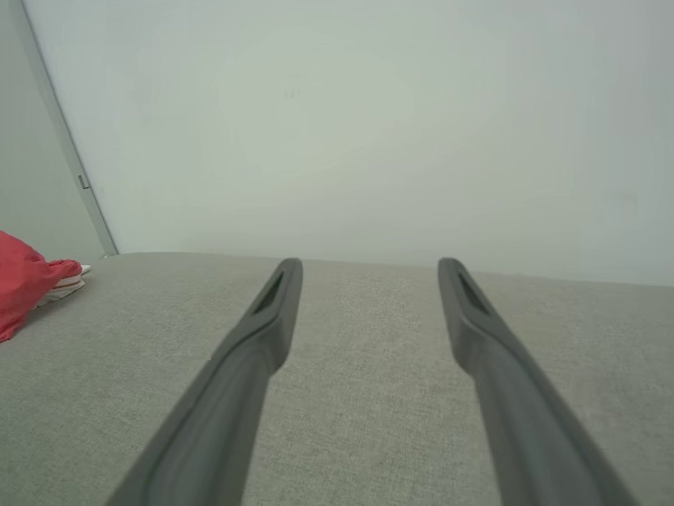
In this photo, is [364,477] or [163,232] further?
[163,232]

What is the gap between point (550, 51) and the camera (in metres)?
0.465

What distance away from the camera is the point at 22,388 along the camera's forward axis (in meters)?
0.343

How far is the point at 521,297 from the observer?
0.386 metres

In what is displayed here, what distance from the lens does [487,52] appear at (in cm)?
49.7

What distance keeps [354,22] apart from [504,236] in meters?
0.445

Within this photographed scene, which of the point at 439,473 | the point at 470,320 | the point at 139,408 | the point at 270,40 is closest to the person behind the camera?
the point at 470,320

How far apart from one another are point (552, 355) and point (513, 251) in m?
0.346

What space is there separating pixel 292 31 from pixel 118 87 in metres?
0.458

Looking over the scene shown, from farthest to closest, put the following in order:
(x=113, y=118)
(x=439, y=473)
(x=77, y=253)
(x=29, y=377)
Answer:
(x=77, y=253) → (x=113, y=118) → (x=29, y=377) → (x=439, y=473)

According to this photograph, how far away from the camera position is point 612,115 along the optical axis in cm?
46.4

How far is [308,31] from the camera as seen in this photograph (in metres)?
0.589

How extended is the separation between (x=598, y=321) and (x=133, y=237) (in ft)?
3.505

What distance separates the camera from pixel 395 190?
63.8cm

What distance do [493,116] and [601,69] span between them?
0.157m

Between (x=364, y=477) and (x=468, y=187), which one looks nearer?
(x=364, y=477)

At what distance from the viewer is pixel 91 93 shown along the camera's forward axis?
0.834 meters

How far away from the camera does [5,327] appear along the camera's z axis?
437mm

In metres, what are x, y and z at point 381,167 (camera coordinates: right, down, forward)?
(0.083, -0.159, 0.631)

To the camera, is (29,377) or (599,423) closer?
(599,423)

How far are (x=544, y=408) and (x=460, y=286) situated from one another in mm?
38

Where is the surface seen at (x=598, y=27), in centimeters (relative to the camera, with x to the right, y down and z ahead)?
(36.4, -31.6, 43.2)

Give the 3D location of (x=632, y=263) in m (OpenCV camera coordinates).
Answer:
(0.497, 0.019, 0.526)
